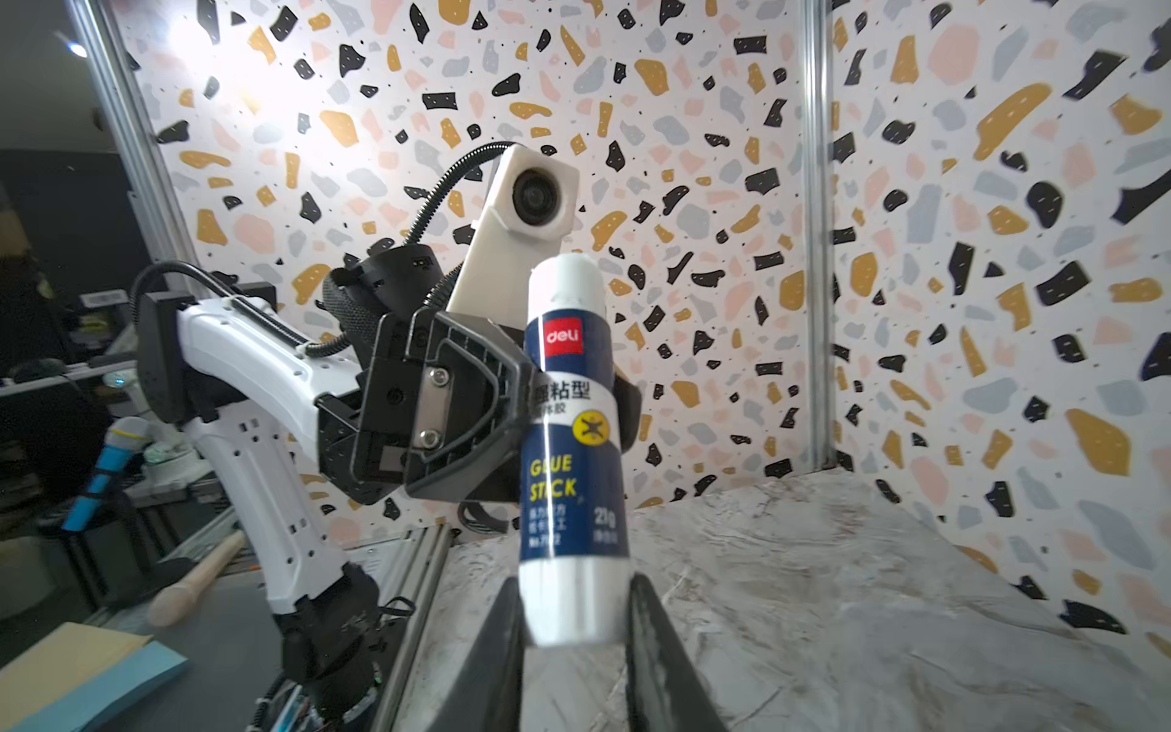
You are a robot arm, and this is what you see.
Do you know how wide the glue stick at pixel [575, 552] is? Tell me briefly.
Answer: Roughly 23 mm.
Give an estimate of the overall length of the glue stick at pixel [575, 552]. Tell me briefly.
Answer: close to 88 mm
